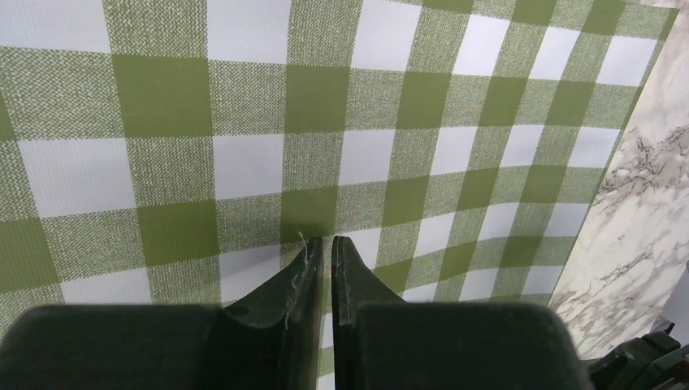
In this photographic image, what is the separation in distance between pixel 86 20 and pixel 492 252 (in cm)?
22.5

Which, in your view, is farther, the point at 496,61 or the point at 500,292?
the point at 500,292

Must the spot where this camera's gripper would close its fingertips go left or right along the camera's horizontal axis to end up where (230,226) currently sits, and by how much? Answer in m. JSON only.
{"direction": "left", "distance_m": 0.038}

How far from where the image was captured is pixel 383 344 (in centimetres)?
3.2

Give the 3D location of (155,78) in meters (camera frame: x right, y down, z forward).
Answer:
(-0.057, -0.036, 0.103)

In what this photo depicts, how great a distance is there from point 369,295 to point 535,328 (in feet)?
0.175

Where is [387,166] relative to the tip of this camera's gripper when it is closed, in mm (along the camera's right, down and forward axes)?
(25, -34, 10)

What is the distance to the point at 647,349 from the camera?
6.64 inches

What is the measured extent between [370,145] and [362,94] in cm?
2.2

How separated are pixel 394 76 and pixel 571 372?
0.420 ft

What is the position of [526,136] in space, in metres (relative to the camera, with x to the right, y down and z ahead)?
(0.098, -0.035, 0.193)

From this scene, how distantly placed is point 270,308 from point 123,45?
0.272 ft

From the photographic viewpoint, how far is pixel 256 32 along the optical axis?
0.111m

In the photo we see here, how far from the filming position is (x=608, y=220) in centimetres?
30.4

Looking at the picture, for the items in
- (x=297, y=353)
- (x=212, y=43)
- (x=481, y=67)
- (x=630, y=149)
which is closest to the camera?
(x=297, y=353)

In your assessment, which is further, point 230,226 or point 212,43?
point 230,226

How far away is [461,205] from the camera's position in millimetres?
194

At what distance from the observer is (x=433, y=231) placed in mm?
192

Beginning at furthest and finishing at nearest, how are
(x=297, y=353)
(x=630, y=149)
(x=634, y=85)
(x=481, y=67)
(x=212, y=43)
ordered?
1. (x=630, y=149)
2. (x=634, y=85)
3. (x=481, y=67)
4. (x=212, y=43)
5. (x=297, y=353)

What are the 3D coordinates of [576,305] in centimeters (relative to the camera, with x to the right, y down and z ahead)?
(23.4, 10.9, 35.7)

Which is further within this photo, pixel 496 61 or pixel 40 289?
pixel 496 61

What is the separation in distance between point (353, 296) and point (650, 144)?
32.0cm

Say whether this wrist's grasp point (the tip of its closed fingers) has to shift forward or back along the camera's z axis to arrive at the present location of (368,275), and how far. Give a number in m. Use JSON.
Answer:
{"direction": "back", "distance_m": 0.051}

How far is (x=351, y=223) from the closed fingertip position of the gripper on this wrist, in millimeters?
18

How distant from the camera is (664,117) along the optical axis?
0.272 meters

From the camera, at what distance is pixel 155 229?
0.123 m

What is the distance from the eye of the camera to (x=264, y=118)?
124 mm
